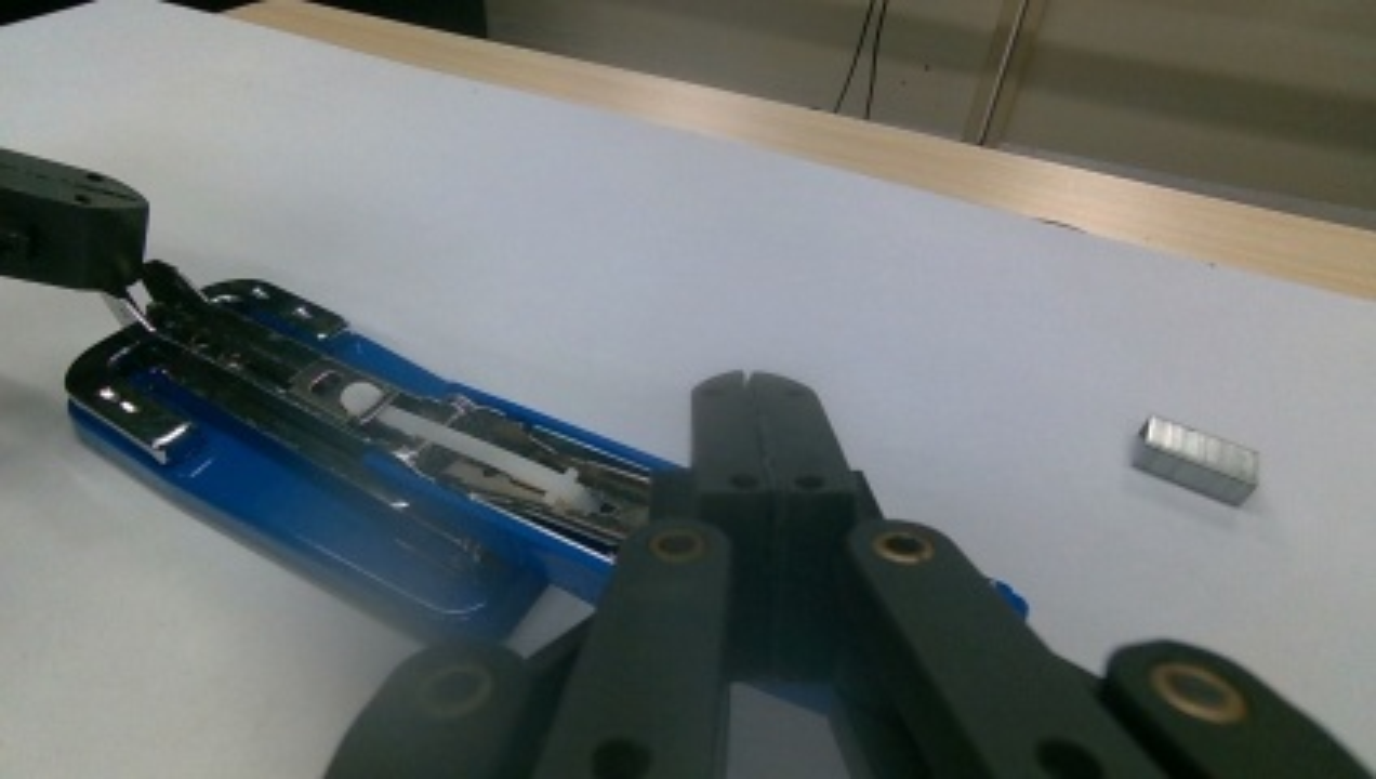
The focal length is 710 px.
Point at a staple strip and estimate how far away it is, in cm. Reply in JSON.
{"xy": [1195, 456], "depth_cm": 16.7}
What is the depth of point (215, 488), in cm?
15.2
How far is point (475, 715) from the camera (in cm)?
5.0
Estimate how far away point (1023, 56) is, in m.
1.179
